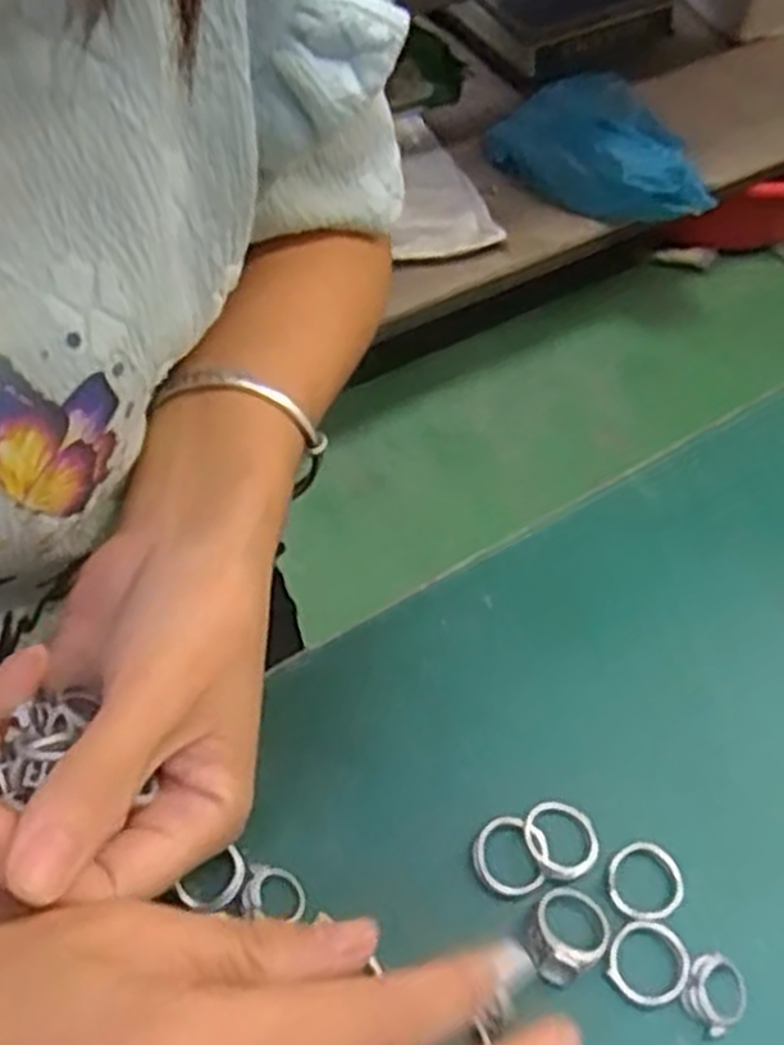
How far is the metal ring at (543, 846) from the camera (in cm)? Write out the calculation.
Edge pixels: (560, 801), (560, 881)
Actual size ≈ 2.4 cm
Size in the image = 881 - 801 = 80 px
Focal length ≈ 980 px
Distance from the camera = focal length * actual size / size in the image = 980 * 2.4 / 80 = 29.4 cm
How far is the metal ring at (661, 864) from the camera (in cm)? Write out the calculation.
Edge pixels: (645, 841), (645, 921)
Actual size ≈ 2.3 cm
Size in the image = 921 - 841 = 80 px
Distance from the camera = focal length * actual size / size in the image = 980 * 2.3 / 80 = 28.2 cm
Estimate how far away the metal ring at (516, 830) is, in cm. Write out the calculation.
Edge pixels: (489, 820), (518, 898)
Actual size ≈ 2.5 cm
Size in the image = sqrt((518 - 489)^2 + (898 - 820)^2) = 83 px
Distance from the camera = focal length * actual size / size in the image = 980 * 2.5 / 83 = 29.5 cm
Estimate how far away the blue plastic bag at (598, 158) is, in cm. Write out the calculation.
Edge pixels: (483, 154), (690, 155)
Actual size ≈ 26.5 cm
Size in the image = sqrt((690 - 483)^2 + (155 - 154)^2) = 207 px
Distance from the camera = focal length * actual size / size in the image = 980 * 26.5 / 207 = 125.5 cm
